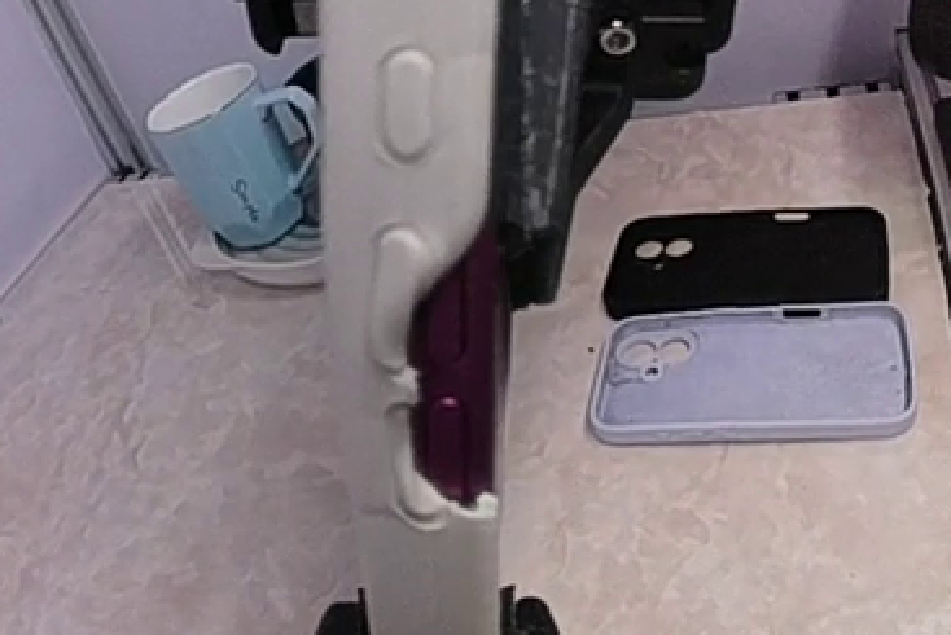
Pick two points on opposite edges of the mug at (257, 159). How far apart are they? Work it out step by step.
Actual span ≈ 12.2 cm
Edge pixels: (202, 77), (299, 220)
Span in the image = sqrt((299 - 202)^2 + (220 - 77)^2) = 173 px
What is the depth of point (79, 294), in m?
0.69
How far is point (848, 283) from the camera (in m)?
0.42
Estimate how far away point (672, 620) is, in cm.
31.7
